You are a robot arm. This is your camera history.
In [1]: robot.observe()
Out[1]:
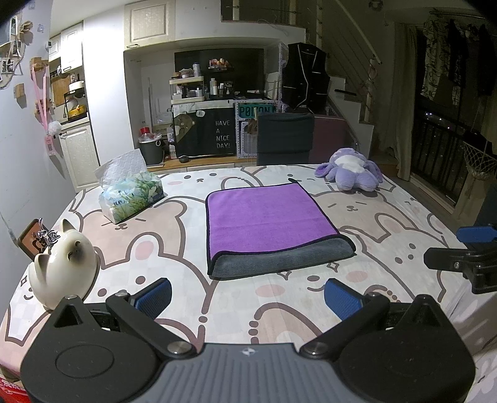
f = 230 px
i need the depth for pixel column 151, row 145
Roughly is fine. 7 ft
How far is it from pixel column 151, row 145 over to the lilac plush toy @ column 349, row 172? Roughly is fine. 7 ft
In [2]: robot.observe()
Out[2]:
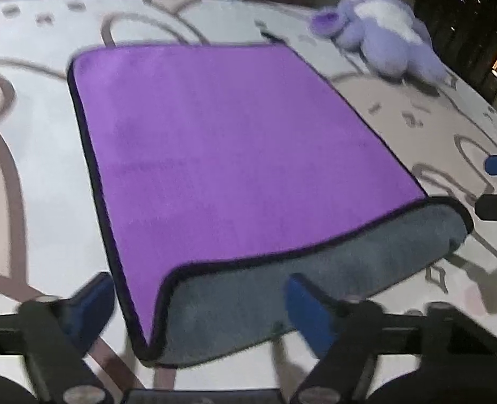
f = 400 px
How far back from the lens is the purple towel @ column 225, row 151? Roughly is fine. 1 ft
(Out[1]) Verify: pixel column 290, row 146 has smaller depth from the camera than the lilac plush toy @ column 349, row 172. No
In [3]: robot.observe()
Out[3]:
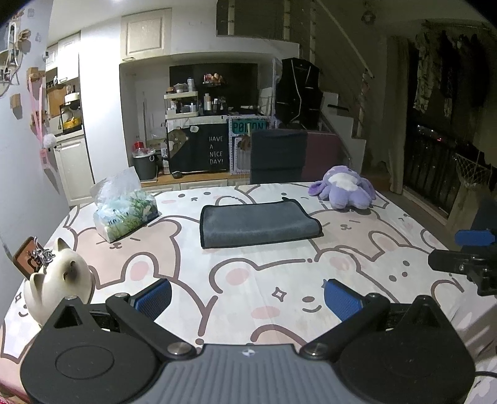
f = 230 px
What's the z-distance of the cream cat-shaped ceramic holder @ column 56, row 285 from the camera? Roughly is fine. 1 ft
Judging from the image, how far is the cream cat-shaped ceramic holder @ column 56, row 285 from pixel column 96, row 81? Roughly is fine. 7 ft
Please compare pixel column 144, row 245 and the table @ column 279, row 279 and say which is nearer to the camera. The table @ column 279, row 279
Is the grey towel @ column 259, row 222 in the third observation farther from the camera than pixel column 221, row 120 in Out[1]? No
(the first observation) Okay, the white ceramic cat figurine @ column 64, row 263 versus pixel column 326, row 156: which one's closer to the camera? The white ceramic cat figurine @ column 64, row 263
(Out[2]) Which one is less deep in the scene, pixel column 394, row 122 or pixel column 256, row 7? Pixel column 394, row 122
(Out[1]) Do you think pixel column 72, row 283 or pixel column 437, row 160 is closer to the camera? Pixel column 72, row 283
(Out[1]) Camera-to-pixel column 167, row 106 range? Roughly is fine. 7 ft
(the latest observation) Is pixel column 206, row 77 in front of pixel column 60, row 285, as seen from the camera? No
